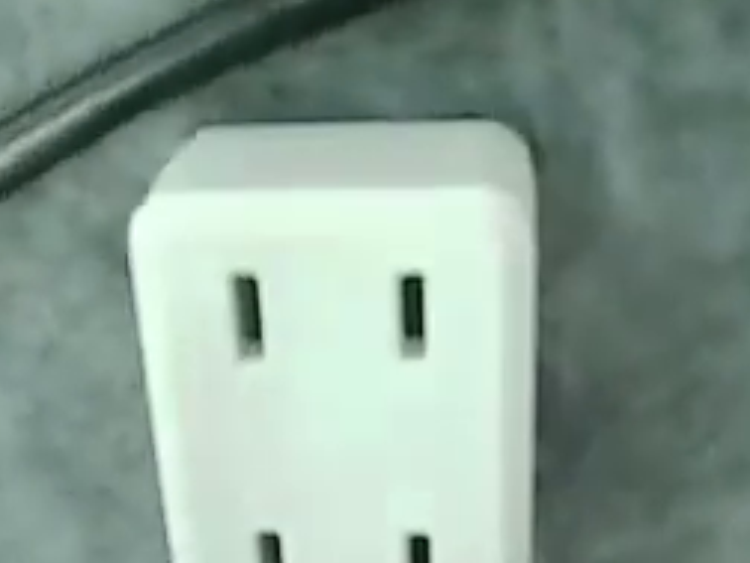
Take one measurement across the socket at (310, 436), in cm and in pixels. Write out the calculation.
True size: about 3.0 cm
Edge pixels: (157, 440), (535, 432)
Size in the image = sqrt((535 - 157)^2 + (440 - 432)^2) = 378 px
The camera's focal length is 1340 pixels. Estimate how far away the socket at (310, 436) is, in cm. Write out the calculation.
Depth = focal length * true size / size in the image = 1340 * 3.0 / 378 = 10.6 cm
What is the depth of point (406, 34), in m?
0.108
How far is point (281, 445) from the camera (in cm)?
10.5
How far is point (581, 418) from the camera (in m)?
0.126
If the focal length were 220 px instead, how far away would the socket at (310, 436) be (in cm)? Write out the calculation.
Depth = focal length * true size / size in the image = 220 * 3.0 / 378 = 1.7 cm
